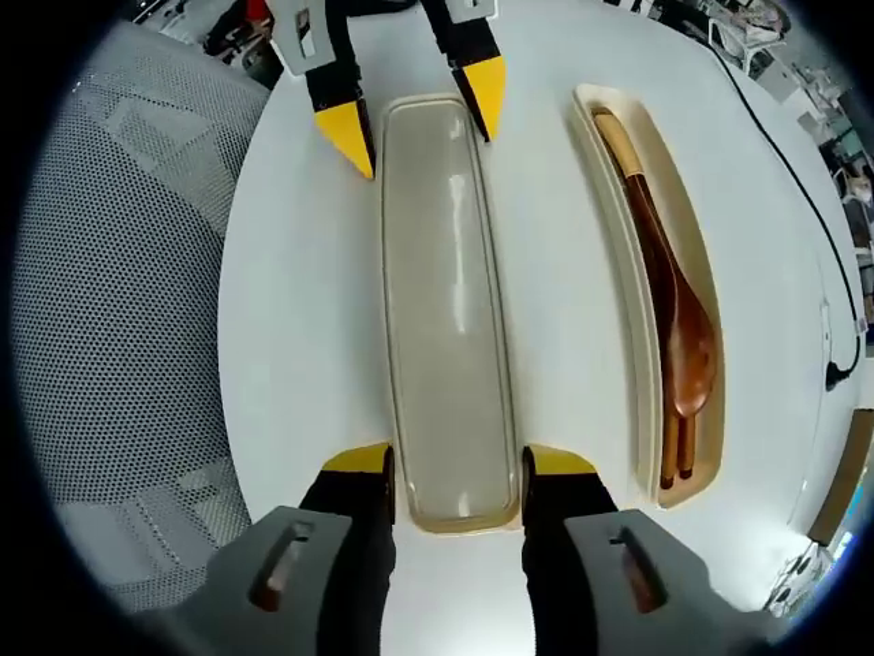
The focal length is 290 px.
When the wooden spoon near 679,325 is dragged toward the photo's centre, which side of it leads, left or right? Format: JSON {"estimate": "left"}
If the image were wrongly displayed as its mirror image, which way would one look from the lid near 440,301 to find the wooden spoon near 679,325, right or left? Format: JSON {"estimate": "left"}
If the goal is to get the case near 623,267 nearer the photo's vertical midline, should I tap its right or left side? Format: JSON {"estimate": "right"}
